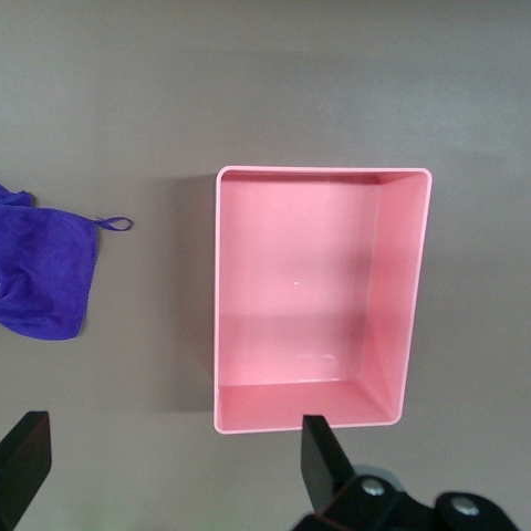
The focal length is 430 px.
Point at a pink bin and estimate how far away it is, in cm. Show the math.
Location: (320, 243)
Endpoints: (214, 299), (414, 302)
Apparent size = sqrt((414 - 214)^2 + (302 - 299)^2) = 200 px
Real size: about 24.7 cm
Depth = focal length * real size / apparent size = 430 * 24.7 / 200 = 53.1 cm
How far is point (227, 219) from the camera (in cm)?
55.8
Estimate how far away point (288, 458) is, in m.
0.653
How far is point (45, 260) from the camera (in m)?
0.551
